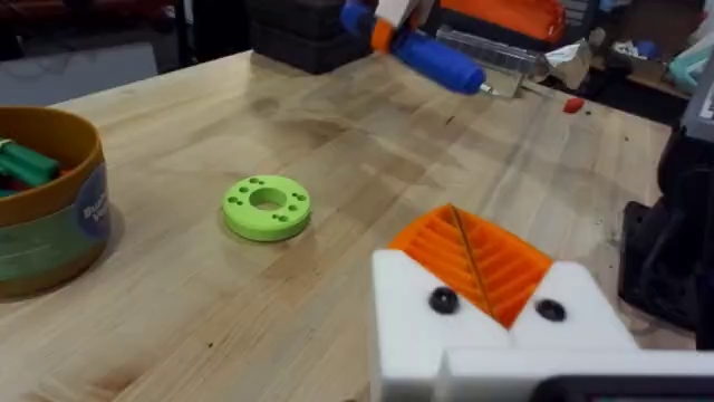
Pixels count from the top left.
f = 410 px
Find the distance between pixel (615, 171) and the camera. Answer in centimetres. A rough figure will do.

63

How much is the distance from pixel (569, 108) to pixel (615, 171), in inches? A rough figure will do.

9

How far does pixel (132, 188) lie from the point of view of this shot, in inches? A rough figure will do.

17

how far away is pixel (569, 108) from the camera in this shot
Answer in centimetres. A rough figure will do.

79

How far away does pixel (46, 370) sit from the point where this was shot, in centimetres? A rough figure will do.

27

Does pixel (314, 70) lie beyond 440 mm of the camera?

Yes.

